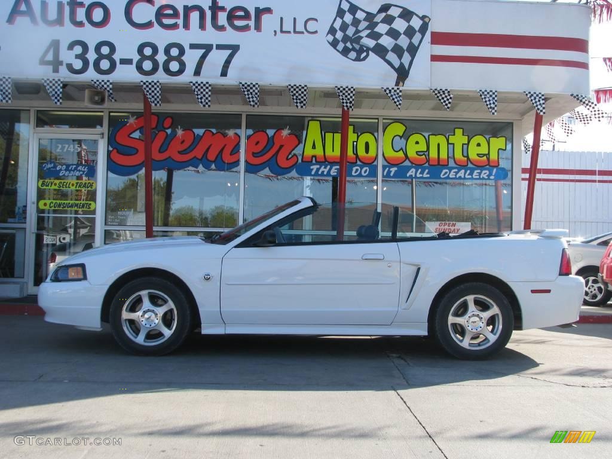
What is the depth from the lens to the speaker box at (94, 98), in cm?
915.6
